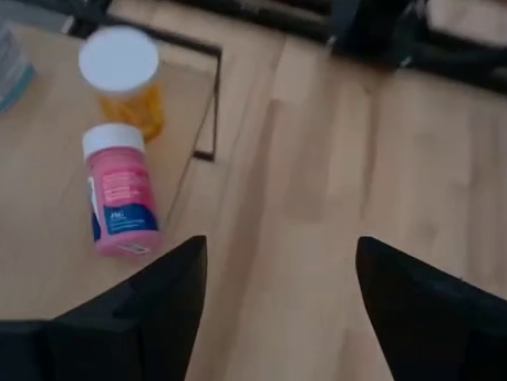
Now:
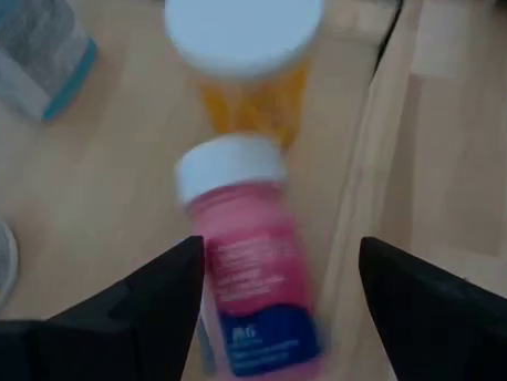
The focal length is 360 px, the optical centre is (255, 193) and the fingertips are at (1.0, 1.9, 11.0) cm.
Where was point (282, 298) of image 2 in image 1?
[137, 201]
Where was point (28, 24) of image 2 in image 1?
out of view
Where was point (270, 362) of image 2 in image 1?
[129, 227]
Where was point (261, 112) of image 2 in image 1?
[132, 114]
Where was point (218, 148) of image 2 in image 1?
[106, 128]
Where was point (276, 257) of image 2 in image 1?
[137, 183]
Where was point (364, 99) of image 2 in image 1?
[205, 113]
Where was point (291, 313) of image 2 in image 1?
[141, 208]
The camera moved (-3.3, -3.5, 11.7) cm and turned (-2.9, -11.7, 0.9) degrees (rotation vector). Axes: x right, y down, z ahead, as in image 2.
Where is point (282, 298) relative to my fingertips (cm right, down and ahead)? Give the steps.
Same point in image 1: (137, 201)
Lens distortion: small
With the camera's turn undone = (137, 201) rotated by (2.9, 11.7, -0.9) degrees = (214, 184)
Disparity in y = 184 - 298 = -114 px
Pixels from centre = 184 - 193 = -9 px
Depth = (focal length × move down - pixels from centre × move ahead) / disparity = (360 × (-3.5) - (-9) × 11.7) / (-114) = (-1260 - (-105.3)) / (-114) = -1154.7 / (-114) = 10.1 cm
Right of the camera = (x - centre x) × depth / focal length = (282 - 255) × 10.1 / 360 = 0.8 cm
Down from the camera = (y - centre y) × depth / focal length = (298 - 193) × 10.1 / 360 = 2.9 cm
Offset = (right, down, depth) - fingertips = (0.8, 2.9, 10.1) - (1.0, 1.9, 11.0) = (-0.2, 1.0, -0.9) cm
If I closed now, would that point be between the fingertips? yes
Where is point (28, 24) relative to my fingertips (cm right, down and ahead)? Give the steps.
Same point in image 1: out of view, so can't triangulate
Depth by eye ≈ 13.5 cm
Right of the camera ≈ -8.7 cm
Down from the camera ≈ -6.4 cm
Offset = (right, down, depth) - fingertips = (-8.7, -6.4, 13.5) - (1.0, 1.9, 11.0) = (-9.7, -8.3, 2.5) cm
If I closed now, would that point be between the fingertips? no
